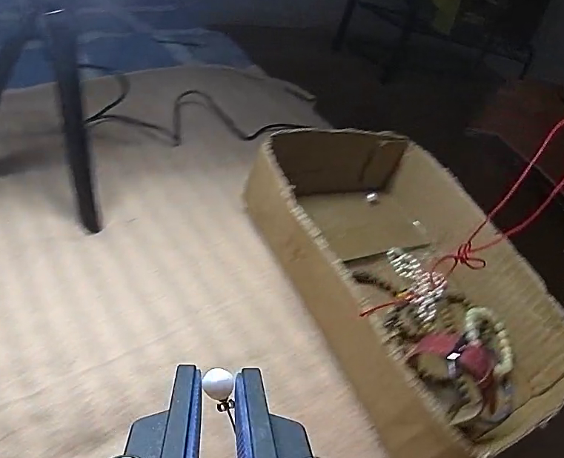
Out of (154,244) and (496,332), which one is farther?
(496,332)

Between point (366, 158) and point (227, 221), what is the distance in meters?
0.14

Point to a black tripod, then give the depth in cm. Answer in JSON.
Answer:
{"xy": [70, 93], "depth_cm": 26.7}

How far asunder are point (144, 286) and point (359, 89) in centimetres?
148.6

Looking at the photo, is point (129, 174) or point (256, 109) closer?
point (129, 174)

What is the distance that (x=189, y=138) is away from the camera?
42.1 cm

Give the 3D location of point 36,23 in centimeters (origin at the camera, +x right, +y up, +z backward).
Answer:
(-15.2, 13.8, -24.3)

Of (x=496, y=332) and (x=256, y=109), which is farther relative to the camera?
(x=256, y=109)

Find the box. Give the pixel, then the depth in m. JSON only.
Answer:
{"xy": [277, 213], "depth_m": 0.307}

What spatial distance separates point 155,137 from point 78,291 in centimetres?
19.2

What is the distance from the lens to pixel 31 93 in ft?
1.34

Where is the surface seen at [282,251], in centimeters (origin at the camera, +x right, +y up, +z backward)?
(0.1, -1.5, -31.6)

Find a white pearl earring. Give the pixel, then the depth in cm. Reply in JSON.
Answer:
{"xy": [216, 383], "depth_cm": 11.7}

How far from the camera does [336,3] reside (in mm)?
1950

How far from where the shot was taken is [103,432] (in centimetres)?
20.2

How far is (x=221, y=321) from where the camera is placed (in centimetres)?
28.0

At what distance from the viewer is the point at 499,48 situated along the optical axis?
7.884 ft

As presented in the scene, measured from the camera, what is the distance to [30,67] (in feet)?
1.55

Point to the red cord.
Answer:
[466, 256]

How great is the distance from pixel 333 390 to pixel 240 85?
1.292ft

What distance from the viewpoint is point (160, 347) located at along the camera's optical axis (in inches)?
9.89
